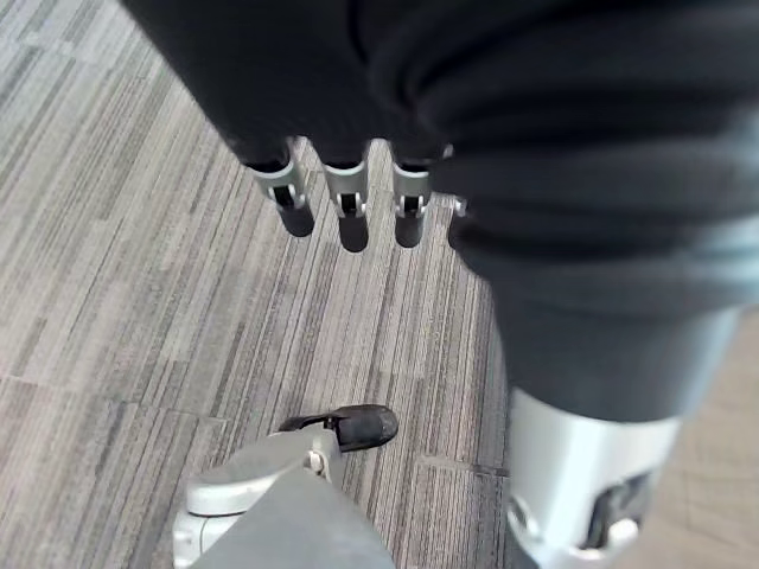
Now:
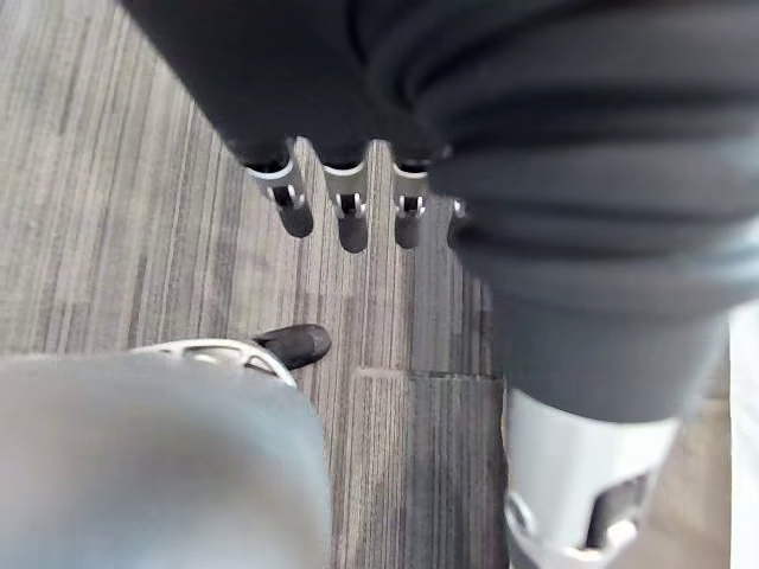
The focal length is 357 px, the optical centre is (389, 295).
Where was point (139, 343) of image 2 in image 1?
[223, 404]
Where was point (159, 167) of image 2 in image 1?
[266, 245]
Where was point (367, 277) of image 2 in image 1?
[438, 361]
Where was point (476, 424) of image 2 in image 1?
hidden
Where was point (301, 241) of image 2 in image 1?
[381, 321]
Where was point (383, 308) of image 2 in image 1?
[452, 394]
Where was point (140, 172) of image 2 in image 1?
[250, 248]
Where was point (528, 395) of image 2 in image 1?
on the gripper
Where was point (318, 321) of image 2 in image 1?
[387, 401]
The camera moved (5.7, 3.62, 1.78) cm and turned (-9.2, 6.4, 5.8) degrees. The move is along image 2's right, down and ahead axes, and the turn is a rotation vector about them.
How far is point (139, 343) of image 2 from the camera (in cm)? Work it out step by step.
Same point in image 1: (223, 404)
Lens distortion: small
Without the rotation = (223, 404) rotated by (9.2, -6.4, -5.8) degrees = (189, 367)
Shift in x = 189 - 139 = 50 px
Pixels from centre = 189 - 389 = -200 px
Depth = (focal length × move right - pixels from centre × move ahead) / shift = (357 × 5.7 - (-200) × 1.78) / 50 = (2034.9 - (-356)) / 50 = 2390.9 / 50 = 47.8 cm
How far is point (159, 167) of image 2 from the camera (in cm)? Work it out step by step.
Same point in image 1: (266, 245)
Lens distortion: small
Without the rotation = (266, 245) rotated by (9.2, -6.4, -5.8) degrees = (206, 197)
Shift in x = 206 - 159 = 47 px
Pixels from centre = 206 - 389 = -183 px
Depth = (focal length × move right - pixels from centre × move ahead) / shift = (357 × 5.7 - (-183) × 1.78) / 47 = (2034.9 - (-325.74)) / 47 = 2360.64 / 47 = 50.2 cm
